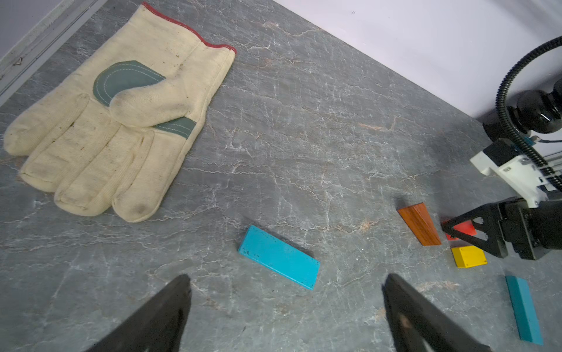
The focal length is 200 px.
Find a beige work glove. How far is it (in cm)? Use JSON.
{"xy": [116, 122], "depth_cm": 20.4}
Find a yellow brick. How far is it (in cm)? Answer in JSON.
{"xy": [469, 257], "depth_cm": 31.6}
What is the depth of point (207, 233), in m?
0.210
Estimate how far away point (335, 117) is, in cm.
33.9
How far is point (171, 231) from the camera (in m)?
0.199
